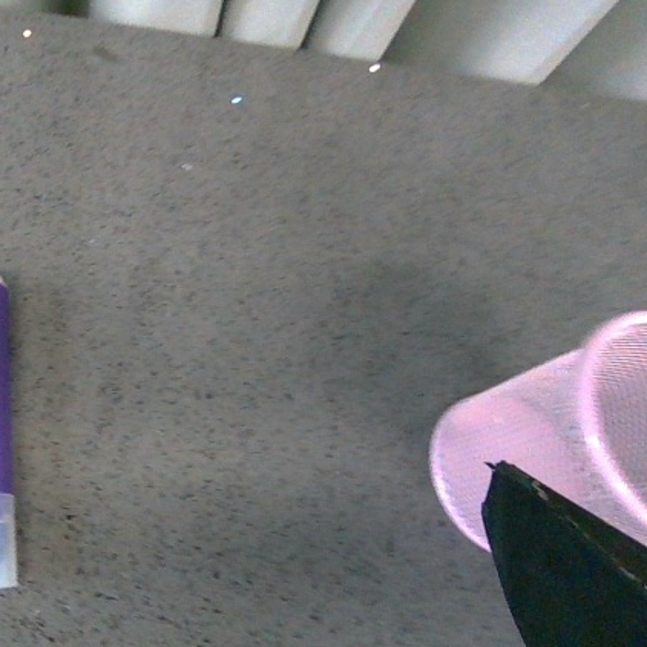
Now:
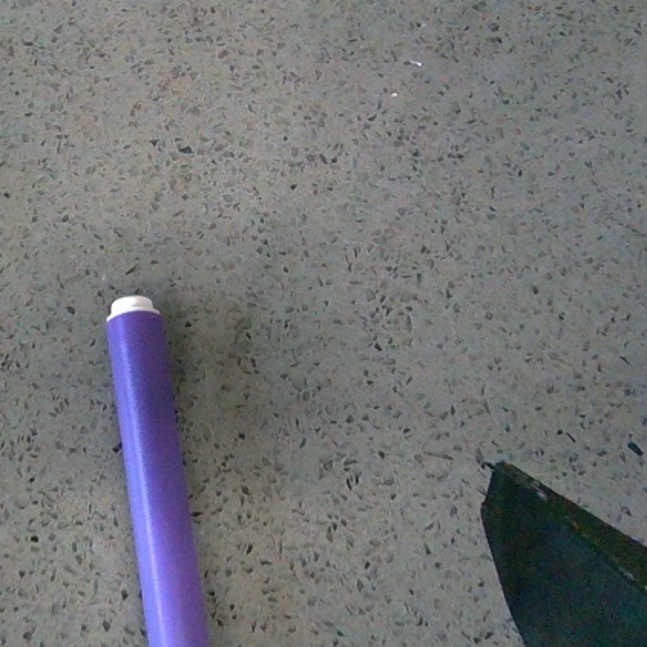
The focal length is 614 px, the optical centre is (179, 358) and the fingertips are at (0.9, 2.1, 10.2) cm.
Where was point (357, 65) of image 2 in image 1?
[151, 163]
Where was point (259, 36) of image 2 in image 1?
[94, 137]
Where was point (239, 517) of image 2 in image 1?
[43, 415]
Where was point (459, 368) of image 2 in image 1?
[190, 341]
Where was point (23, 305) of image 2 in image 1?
out of view
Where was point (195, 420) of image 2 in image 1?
[22, 355]
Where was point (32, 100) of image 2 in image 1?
out of view
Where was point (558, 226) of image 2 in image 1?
[259, 268]
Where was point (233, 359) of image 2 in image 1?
[51, 322]
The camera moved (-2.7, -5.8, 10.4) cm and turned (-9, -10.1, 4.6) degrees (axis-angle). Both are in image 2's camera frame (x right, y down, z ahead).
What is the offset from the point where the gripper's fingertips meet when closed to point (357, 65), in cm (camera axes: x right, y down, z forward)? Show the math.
Match in image 1: (151, 163)
Lens distortion: small
With the camera's turn undone = (151, 163) rotated by (9, 10.1, -4.6) degrees = (241, 47)
Disparity in x = 241 - 357 = -116 px
Pixels from centre = 241 - 179 = 62 px
Depth = (focal length * move right - pixels from centre * move ahead) / disparity = (614 * (-2.7) - 62 * 10.4) / (-116) = (-1657.8 - 644.8) / (-116) = -2302.6 / (-116) = 19.8 cm
Right of the camera ~ 5.8 cm
Down from the camera ~ -9.6 cm
Offset = (right, down, depth) - fingertips = (5.8, -9.6, 19.8) - (0.9, 2.1, 10.2) = (4.9, -11.7, 9.6) cm
If I closed now, would that point be between the fingertips? no
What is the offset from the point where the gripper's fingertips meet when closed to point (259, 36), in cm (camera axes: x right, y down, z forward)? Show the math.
Match in image 1: (94, 137)
Lens distortion: small
With the camera's turn undone = (94, 137) rotated by (9, 10.1, -4.6) degrees = (178, 28)
Disparity in x = 178 - 259 = -81 px
Pixels from centre = 178 - 179 = -1 px
Depth = (focal length * move right - pixels from centre * move ahead) / disparity = (614 * (-2.7) - (-1) * 10.4) / (-81) = (-1657.8 - (-10.4)) / (-81) = -1647.4 / (-81) = 20.3 cm
Right of the camera = (x - centre x) * depth / focal length = (259 - 179) * 20.3 / 614 = 2.6 cm
Down from the camera = (y - centre y) * depth / focal length = (36 - 358) * 20.3 / 614 = -10.6 cm
Offset = (right, down, depth) - fingertips = (2.6, -10.6, 20.3) - (0.9, 2.1, 10.2) = (1.7, -12.7, 10.1) cm
If I closed now, would that point be between the fingertips? no
